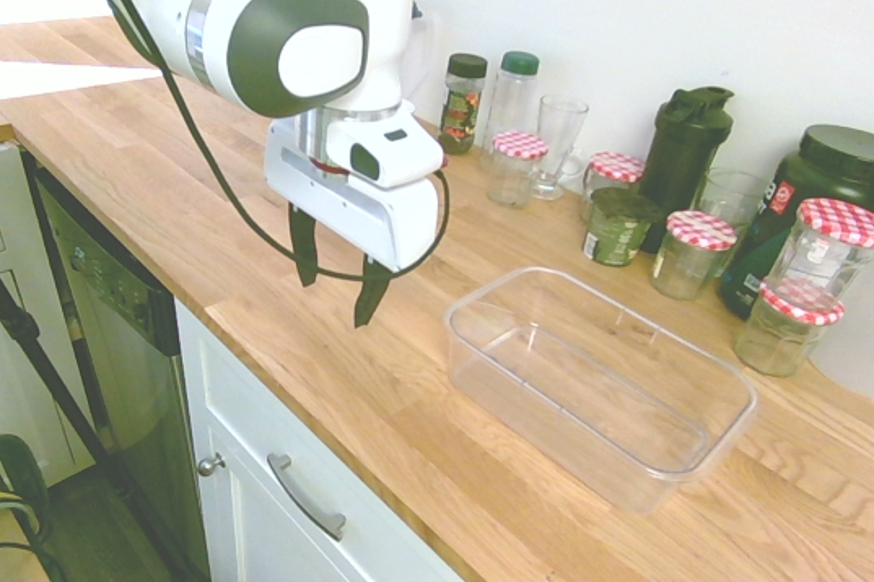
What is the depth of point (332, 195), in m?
0.567
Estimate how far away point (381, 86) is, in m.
0.494
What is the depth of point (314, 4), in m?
0.397
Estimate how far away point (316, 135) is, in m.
0.512
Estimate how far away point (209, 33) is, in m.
0.405
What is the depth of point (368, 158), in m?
0.494
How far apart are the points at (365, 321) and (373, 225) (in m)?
0.120
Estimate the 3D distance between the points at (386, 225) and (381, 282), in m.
0.081
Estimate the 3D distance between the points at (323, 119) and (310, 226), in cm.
15.1
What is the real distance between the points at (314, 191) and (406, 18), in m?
0.173
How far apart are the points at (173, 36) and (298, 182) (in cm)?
18.9
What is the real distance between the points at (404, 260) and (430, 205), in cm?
5.0
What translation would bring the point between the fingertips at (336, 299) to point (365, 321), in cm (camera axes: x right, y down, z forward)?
3.1, 2.1, -3.0
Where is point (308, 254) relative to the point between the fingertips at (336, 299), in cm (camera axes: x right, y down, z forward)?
-2.8, -4.7, -0.5
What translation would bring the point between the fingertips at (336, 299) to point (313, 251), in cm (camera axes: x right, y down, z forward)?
-2.3, -5.0, -0.2
